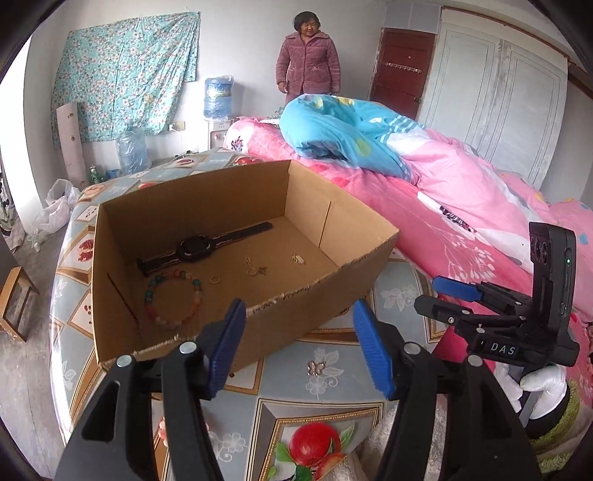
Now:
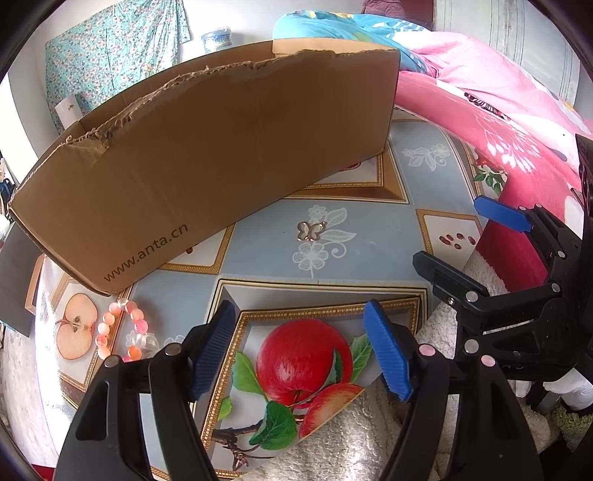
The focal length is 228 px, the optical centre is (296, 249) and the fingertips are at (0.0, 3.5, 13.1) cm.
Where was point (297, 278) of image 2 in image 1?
[309, 399]
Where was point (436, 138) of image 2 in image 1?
[408, 279]
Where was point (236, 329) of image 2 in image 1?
[275, 429]
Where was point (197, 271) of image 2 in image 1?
[242, 391]
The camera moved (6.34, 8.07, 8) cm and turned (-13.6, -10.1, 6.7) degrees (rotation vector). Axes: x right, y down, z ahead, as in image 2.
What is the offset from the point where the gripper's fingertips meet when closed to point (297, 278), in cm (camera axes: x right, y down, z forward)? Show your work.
In image 1: (309, 399)
Lens distortion: too large to triangulate
Estimated depth: about 13.7 cm
Right of the camera = (x - centre x) * depth / focal length = (297 - 296) * 13.7 / 228 = 0.1 cm
Down from the camera = (y - centre y) * depth / focal length = (278 - 249) * 13.7 / 228 = 1.7 cm
From the fingertips = (right, down, depth) - fingertips = (0.1, 1.7, 13.7) - (0.0, 3.5, 13.1) = (0.1, -1.8, 0.6) cm
Would the fingertips close on that exact spot? maybe
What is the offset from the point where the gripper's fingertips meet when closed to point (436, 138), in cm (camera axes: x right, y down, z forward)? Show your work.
In image 1: (408, 279)
Lens distortion: too large to triangulate
Estimated depth: about 20.0 cm
Right of the camera: about 15.7 cm
Down from the camera: about -12.5 cm
From the fingertips = (right, down, depth) - fingertips = (15.7, -12.5, 20.0) - (0.0, 3.5, 13.1) = (15.7, -16.0, 6.9) cm
Would the fingertips close on that exact spot? no
